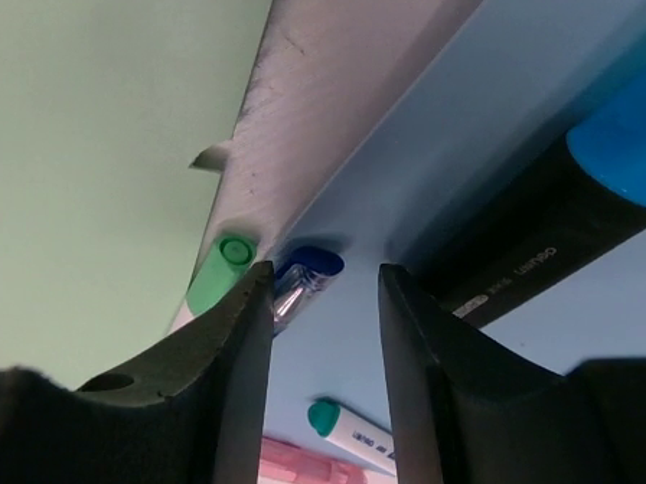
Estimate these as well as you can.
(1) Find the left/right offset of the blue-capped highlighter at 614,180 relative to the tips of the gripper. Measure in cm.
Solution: 5.2cm right.
